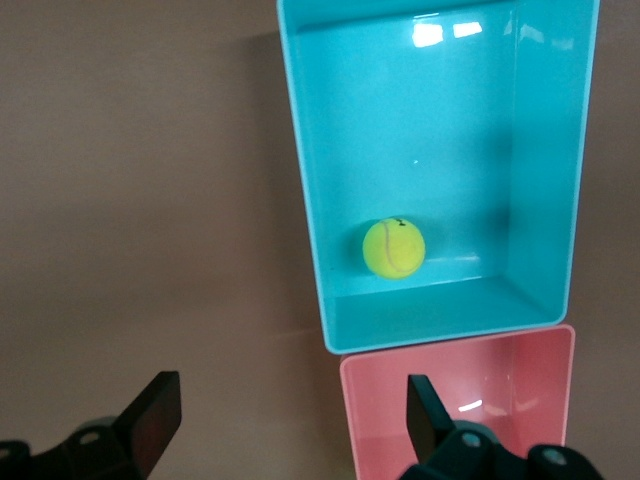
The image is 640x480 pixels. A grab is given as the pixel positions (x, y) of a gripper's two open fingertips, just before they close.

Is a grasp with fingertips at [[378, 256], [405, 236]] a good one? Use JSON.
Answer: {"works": false, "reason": "too_narrow"}

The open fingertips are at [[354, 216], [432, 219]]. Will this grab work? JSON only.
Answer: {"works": false, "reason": "slips"}

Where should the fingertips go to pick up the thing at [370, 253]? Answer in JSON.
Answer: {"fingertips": [[357, 267], [426, 225]]}

